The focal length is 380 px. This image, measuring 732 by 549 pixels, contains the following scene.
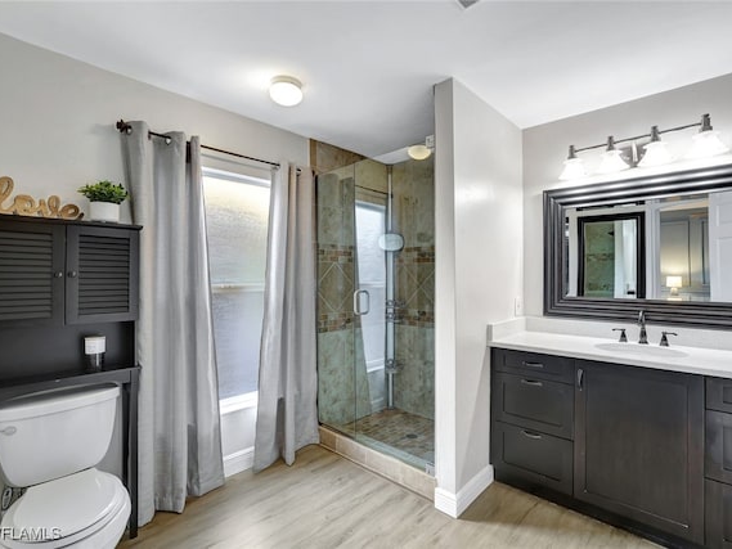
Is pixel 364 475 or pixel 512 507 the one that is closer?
pixel 512 507

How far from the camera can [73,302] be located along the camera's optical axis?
1.82m

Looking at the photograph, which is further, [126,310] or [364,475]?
[364,475]

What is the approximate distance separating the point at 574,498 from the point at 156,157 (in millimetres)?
3059

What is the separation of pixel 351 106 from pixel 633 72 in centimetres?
161

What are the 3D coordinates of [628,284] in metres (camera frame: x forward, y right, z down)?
(2.36, 1.68, 0.07)

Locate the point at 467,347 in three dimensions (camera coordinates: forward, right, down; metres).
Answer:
(2.21, 0.60, 0.43)

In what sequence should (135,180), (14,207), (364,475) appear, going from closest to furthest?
(14,207) < (135,180) < (364,475)

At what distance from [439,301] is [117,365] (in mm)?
1743

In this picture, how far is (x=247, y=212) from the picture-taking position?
109 inches

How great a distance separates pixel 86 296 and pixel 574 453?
2.66 m

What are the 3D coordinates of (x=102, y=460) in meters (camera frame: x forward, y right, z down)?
(2.08, -1.39, 0.99)

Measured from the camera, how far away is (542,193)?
271 centimetres

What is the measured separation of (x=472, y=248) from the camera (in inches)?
88.5

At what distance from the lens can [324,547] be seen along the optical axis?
6.16 feet

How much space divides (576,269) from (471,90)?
1391mm

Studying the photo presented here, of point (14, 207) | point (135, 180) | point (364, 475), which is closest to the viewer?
point (14, 207)

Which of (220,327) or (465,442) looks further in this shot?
(220,327)

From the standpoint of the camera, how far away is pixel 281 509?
219 centimetres

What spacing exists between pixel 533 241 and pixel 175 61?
2504 mm

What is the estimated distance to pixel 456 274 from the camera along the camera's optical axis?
2.10 m

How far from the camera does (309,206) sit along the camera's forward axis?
9.54 ft

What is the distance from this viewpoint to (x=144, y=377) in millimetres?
2053
